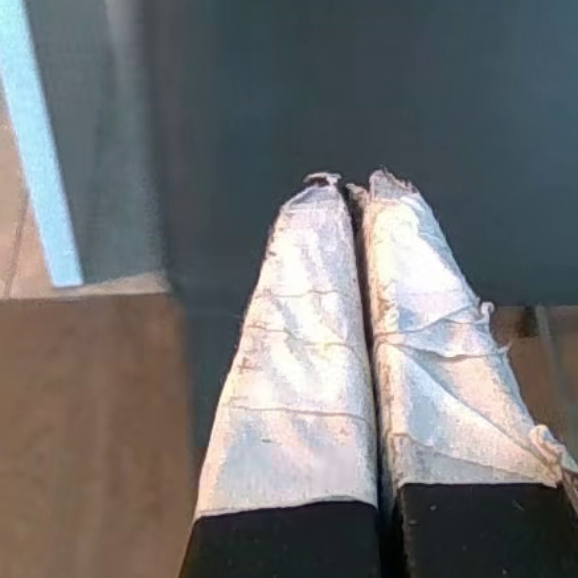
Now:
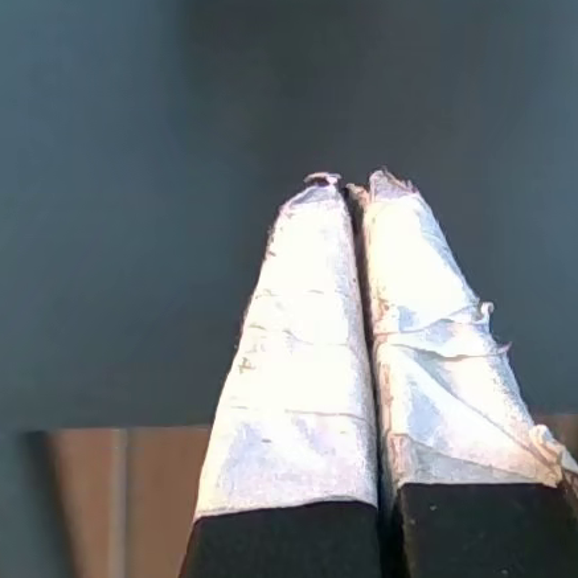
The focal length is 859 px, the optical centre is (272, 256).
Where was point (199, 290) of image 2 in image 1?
[481, 162]
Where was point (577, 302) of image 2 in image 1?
out of view
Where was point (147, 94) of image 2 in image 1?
out of view
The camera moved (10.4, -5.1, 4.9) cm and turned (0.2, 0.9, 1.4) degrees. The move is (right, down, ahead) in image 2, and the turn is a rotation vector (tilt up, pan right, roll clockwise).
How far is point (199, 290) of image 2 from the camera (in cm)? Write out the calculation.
In image 1: (481, 162)
Lens distortion: small
Corrected for the turn = (481, 162) rotated by (-0.2, -0.9, -1.4) degrees = (464, 160)
Shift in x = 464 - 199 = 265 px
Pixels from centre = 464 - 272 = 192 px
Depth = (focal length * move right - pixels from centre * move ahead) / shift = (859 * 10.4 - 192 * 4.9) / 265 = (8933.6 - 940.8) / 265 = 7992.8 / 265 = 30.2 cm
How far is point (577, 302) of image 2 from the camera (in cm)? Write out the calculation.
In image 1: out of view, so can't triangulate
Depth by eye: about 31.3 cm
